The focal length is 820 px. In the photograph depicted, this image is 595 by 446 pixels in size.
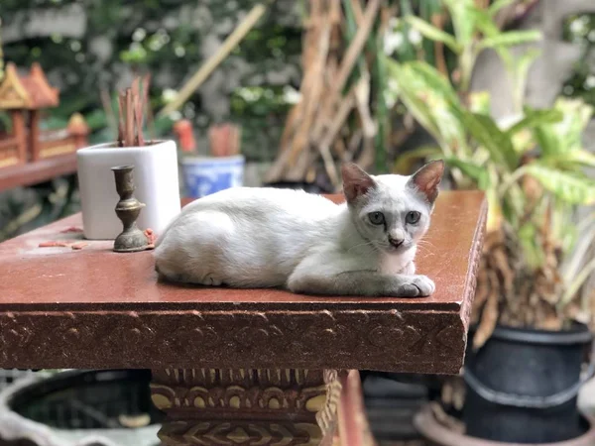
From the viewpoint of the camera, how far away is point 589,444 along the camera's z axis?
2.40 meters

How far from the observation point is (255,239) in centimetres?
117

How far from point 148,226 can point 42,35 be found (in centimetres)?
218

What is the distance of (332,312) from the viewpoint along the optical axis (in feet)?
3.39

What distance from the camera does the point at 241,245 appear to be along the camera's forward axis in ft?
3.81

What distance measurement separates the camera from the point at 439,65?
3008 mm

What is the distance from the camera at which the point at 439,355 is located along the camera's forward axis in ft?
3.32

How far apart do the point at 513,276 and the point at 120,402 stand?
1.21 m

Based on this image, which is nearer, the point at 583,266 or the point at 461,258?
the point at 461,258

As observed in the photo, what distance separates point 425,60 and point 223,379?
1.97 meters

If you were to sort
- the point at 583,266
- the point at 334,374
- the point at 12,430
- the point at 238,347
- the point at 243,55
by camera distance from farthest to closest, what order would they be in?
the point at 243,55
the point at 583,266
the point at 12,430
the point at 334,374
the point at 238,347

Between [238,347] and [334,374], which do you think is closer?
[238,347]

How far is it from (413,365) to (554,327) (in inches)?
62.3

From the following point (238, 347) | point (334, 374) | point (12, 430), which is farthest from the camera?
point (12, 430)

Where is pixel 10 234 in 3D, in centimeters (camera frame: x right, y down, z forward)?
(-110, 4, 315)

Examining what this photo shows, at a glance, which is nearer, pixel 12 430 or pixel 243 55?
pixel 12 430

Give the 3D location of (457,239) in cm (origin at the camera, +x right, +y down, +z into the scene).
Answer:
(27, 3, 139)

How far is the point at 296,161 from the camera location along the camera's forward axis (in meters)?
2.99

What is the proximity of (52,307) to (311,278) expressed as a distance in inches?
13.8

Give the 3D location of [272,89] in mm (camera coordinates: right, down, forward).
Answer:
(-101, -532, 3287)

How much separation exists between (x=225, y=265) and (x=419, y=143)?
209cm

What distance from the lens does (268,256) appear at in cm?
116

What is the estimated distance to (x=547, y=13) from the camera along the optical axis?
2971mm
